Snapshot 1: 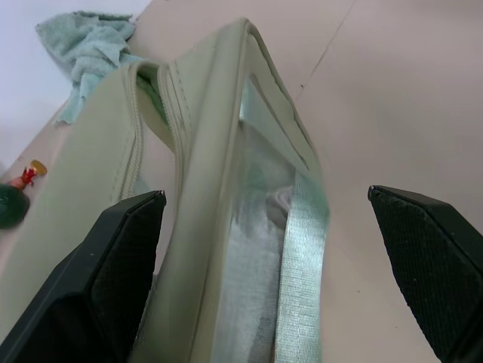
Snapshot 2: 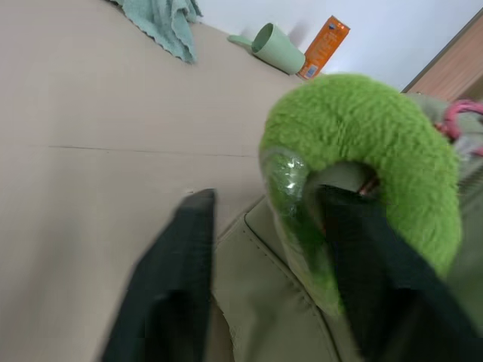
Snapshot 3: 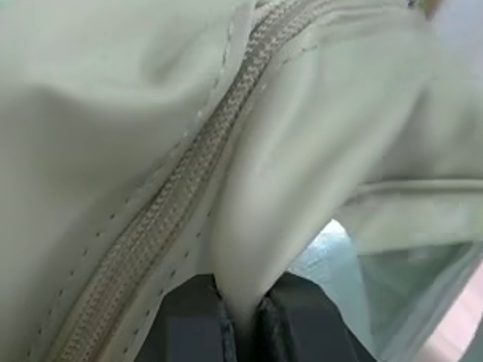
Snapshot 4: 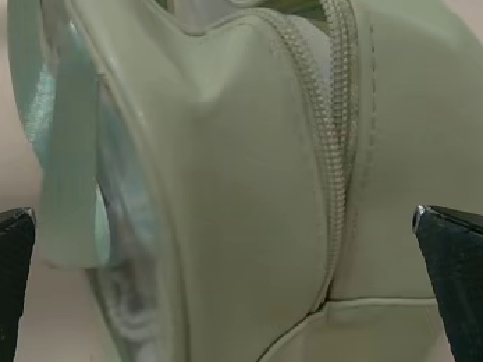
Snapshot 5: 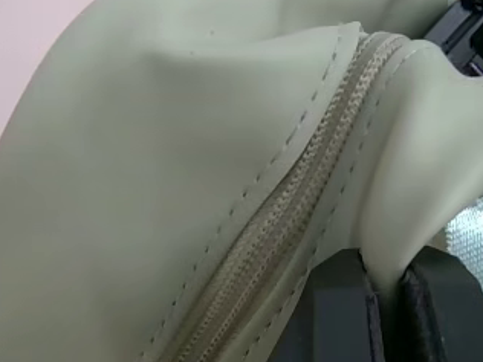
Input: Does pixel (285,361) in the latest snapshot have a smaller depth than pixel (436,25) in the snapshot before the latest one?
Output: yes
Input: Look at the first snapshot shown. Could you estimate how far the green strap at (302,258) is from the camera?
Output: 0.182 m
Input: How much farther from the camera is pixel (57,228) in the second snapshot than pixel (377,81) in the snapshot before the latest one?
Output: 0.025 m
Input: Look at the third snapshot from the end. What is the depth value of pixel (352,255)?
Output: 0.114 m
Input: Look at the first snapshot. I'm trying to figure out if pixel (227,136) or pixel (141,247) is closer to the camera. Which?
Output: pixel (141,247)
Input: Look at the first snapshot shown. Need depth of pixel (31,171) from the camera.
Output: 0.432 m
